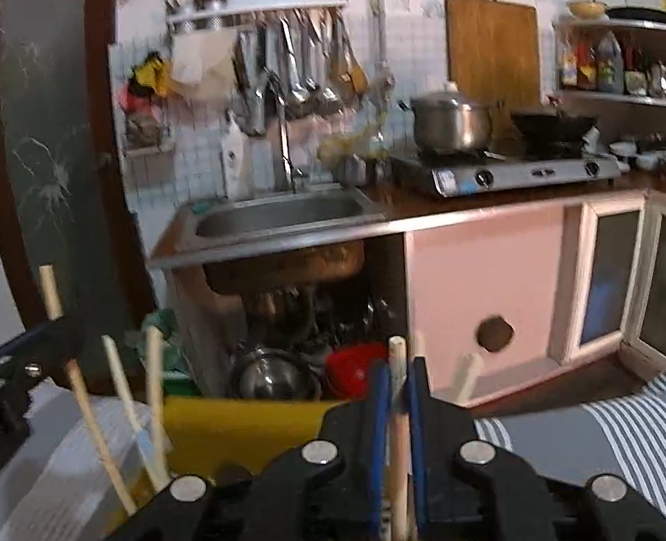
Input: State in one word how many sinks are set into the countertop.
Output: One
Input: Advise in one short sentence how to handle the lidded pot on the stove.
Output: Check that it isn't hot, then lift it level by both side handles.
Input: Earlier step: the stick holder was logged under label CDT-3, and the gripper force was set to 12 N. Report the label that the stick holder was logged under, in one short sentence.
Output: The stick holder was logged under label CDT-3.
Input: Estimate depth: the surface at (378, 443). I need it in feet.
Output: 0.3
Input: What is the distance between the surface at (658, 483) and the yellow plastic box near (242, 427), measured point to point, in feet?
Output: 1.1
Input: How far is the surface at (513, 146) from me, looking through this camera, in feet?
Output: 4.5
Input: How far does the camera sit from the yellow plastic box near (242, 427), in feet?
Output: 0.6
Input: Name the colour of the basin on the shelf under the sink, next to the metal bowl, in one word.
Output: Red
